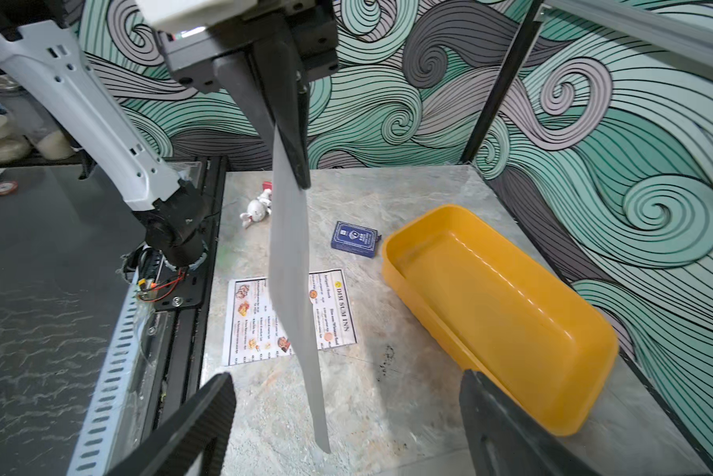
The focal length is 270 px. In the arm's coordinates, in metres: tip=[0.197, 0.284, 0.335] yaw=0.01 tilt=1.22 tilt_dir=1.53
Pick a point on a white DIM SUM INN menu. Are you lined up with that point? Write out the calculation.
White DIM SUM INN menu: at (254, 333)
Going straight down, the gripper lands at: (305, 471)
Error right in the picture ~ -0.098 m
Error up in the picture ~ 0.161 m
Picture right, in the arm's axes = (cos(yaw), sin(yaw)) = (cos(0.01), sin(0.01)) = (1.000, 0.010)
Picture up, in the arm's axes = (-sin(yaw), cos(yaw)) = (-0.010, 1.000)
Move = error right * picture right + error up * picture up = -0.098 * (1.000, 0.010) + 0.161 * (-0.010, 1.000) = (-0.100, 0.160) m
Goal = tip + move = (0.197, 0.284) + (-0.100, 0.160) = (0.097, 0.444) m
Length of the move = sqrt((-0.100)**2 + 0.160**2) = 0.189 m
Lined up (within 0.02 m)? 0.189 >= 0.02, so no
